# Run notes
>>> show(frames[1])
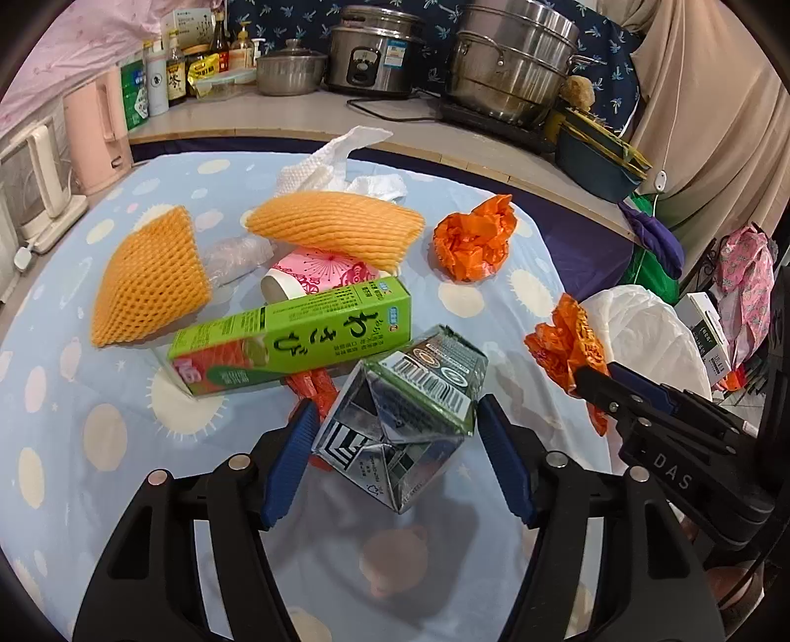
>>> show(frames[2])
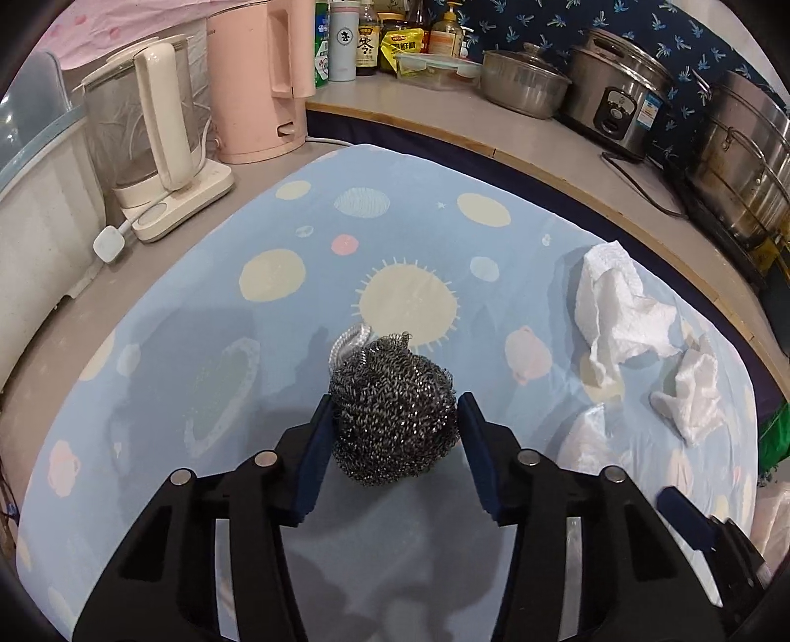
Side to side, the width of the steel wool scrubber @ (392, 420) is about 0.046 m.
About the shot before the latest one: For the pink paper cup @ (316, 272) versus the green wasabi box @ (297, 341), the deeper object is the pink paper cup.
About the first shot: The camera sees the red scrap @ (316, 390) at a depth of 0.175 m.
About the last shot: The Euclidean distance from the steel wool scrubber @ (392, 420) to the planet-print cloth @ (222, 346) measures 0.118 m.
